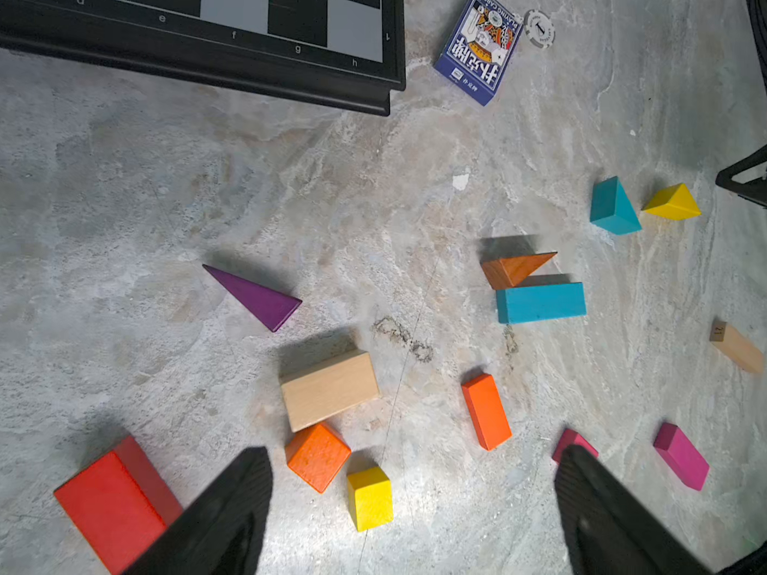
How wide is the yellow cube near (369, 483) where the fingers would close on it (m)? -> around 0.028 m
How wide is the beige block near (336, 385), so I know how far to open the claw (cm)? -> around 3.2 cm
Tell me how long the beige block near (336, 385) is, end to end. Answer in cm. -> around 5.7 cm
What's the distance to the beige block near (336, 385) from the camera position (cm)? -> around 23.8 cm
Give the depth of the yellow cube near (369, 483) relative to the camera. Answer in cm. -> around 24.4 cm
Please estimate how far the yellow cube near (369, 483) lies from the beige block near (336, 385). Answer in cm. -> around 6.6 cm
